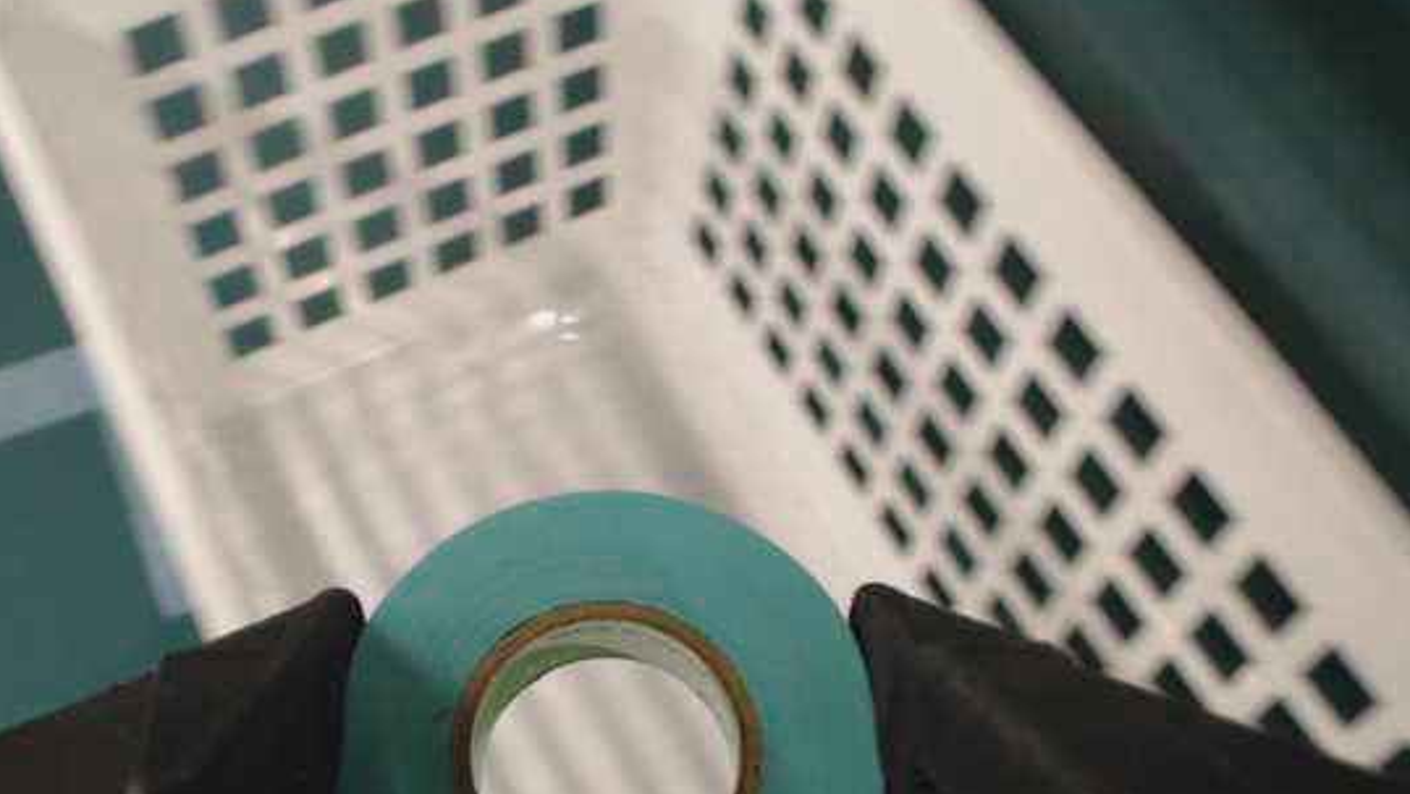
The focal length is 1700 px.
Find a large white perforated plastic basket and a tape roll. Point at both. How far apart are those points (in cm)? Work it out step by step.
Large white perforated plastic basket: at (436, 226), depth: about 35.0 cm
Tape roll: at (651, 580), depth: about 15.1 cm
Gap in the image plane: about 8.1 cm
Depth gap = 35.0 - 15.1 = 19.9 cm
Straight-line distance = sqrt(gap in the image plane^2 + depth gap^2) = sqrt(8.1^2 + 19.9^2) = 21.5 cm
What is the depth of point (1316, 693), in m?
0.23
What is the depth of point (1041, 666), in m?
0.12
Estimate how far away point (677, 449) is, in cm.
36.4
